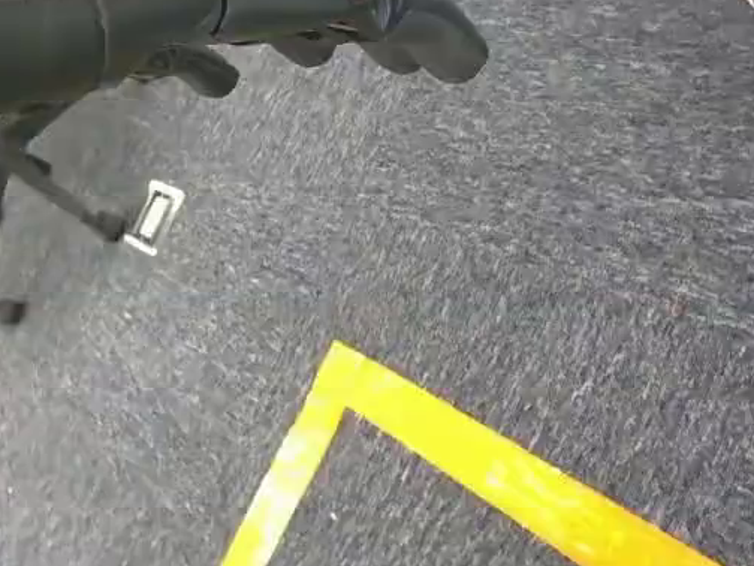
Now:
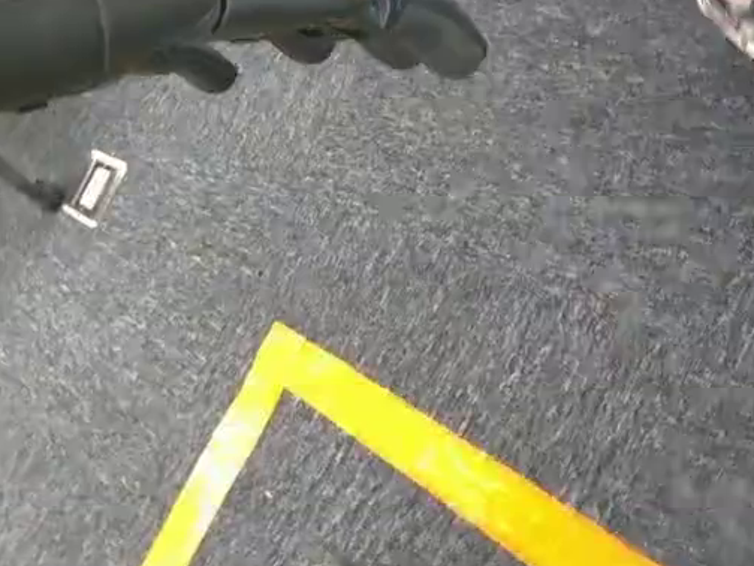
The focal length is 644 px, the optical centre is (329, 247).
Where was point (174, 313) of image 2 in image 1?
[233, 336]
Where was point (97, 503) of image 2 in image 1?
[163, 529]
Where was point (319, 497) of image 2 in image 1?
[386, 519]
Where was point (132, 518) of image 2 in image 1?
[197, 544]
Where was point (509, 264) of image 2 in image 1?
[574, 270]
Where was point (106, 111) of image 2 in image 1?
[163, 142]
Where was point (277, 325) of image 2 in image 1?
[336, 344]
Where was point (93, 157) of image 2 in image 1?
[152, 187]
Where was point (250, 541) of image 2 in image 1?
[316, 565]
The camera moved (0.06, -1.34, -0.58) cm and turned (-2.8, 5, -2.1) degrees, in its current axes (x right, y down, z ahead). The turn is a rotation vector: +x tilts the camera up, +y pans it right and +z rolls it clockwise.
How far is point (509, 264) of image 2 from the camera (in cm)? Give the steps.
Same point in image 1: (574, 270)
Lens distortion: small
Corrected for the turn = (574, 270) rotated by (2.8, -5, 2.1) degrees = (511, 246)
Parallax in y = 246 − 264 = -18 px
Pixels from centre = 246 − 247 = -1 px
Depth = (focal length × move down − pixels from centre × move ahead) / parallax = (644 × (-1.34) − (-1) × (-0.58)) / (-18) = (-862.96 − 0.58) / (-18) = -863.54 / (-18) = 48.0 cm
